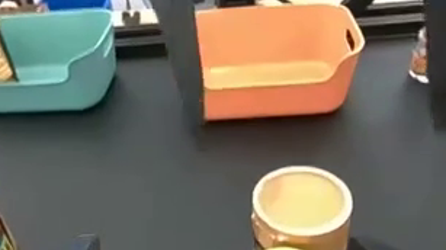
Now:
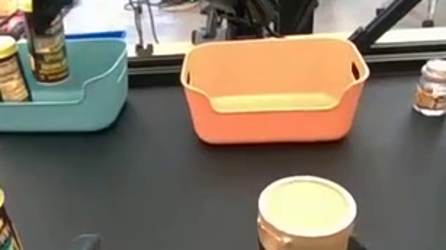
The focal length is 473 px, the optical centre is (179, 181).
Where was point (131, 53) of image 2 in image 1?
[117, 22]
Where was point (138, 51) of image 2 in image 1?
[125, 19]
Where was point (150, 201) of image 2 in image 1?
[143, 184]
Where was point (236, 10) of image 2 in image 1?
out of view
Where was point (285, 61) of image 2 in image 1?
[277, 29]
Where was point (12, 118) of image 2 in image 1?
out of view
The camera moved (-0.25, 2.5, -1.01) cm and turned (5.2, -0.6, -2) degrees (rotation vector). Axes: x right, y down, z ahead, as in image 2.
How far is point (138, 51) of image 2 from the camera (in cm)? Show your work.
Same point in image 1: (125, 19)
Lens distortion: small
Without the rotation = (125, 19) rotated by (-5.2, 0.6, 2) degrees = (136, 64)
Shift in y = 64 − 51 = 13 px
Pixels from centre = 64 − 181 = -117 px
Depth = (focal length × move down − pixels from centre × move ahead) ÷ shift = (473 × 2.5 − (-117) × (-1.01)) ÷ 13 = (1182.5 − 118.17) ÷ 13 = 1064.33 ÷ 13 = 81.9 cm
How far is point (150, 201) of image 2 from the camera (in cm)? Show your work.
Same point in image 1: (143, 184)
Lens distortion: small
Without the rotation = (143, 184) rotated by (-5.2, 0.6, 2) degrees = (147, 226)
Shift in y = 226 − 201 = 25 px
Pixels from centre = 226 − 181 = 45 px
Depth = (focal length × move down − pixels from centre × move ahead) ÷ shift = (473 × 2.5 − 45 × (-1.01)) ÷ 25 = (1182.5 − (-45.45)) ÷ 25 = 1227.95 ÷ 25 = 49.1 cm
